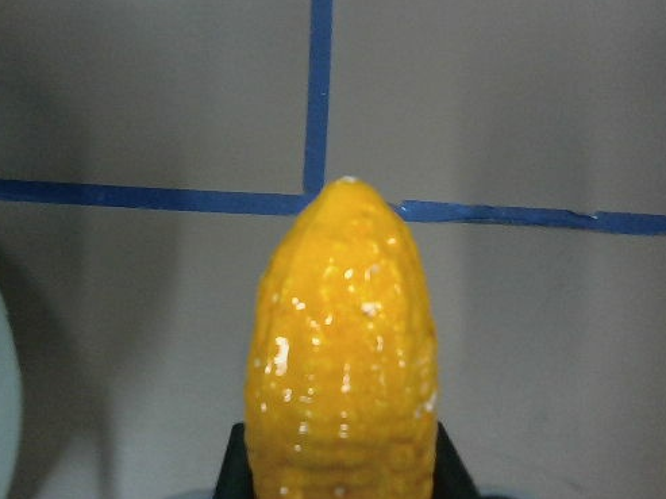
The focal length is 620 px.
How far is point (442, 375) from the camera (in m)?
0.292
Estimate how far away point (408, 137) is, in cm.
28.7
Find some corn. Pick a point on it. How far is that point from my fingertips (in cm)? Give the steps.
Where the fingertips would meet: pixel (336, 464), depth ≈ 16.0 cm
Corn: pixel (342, 361), depth ≈ 11.5 cm
Ahead = object depth - fingertip depth = 11.5 - 16.0 = -4.5 cm
Right of the fingertips ≈ -0.2 cm
Down from the fingertips ≈ -3.6 cm
Straight-line distance = sqrt(ahead^2 + right^2 + down^2) = sqrt((-4.5)^2 + (-0.2)^2 + (-3.6)^2) = 5.8 cm
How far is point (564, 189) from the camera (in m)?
0.286
